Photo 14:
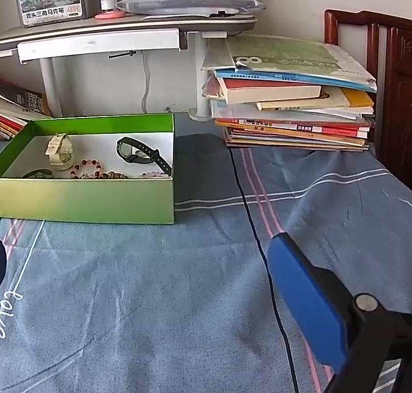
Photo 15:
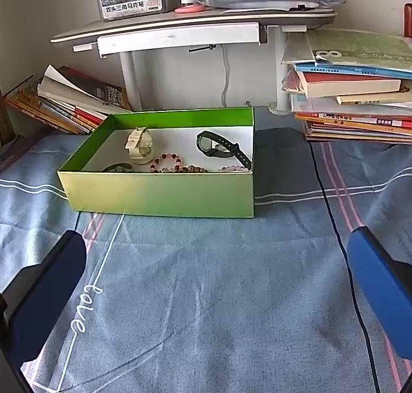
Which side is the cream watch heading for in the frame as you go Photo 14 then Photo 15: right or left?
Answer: right
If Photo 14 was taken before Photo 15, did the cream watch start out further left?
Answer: yes
